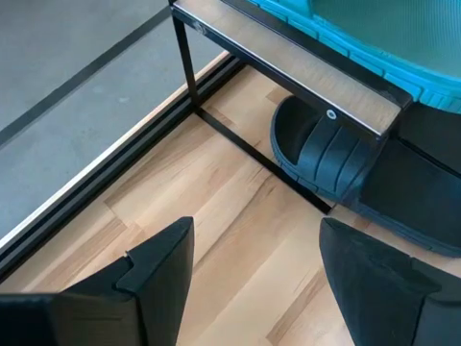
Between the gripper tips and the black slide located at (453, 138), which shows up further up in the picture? the black slide located at (453, 138)
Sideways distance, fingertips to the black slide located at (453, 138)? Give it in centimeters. 23cm right
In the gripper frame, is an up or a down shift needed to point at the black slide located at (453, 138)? down
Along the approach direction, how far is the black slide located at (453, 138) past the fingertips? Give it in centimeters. 23cm
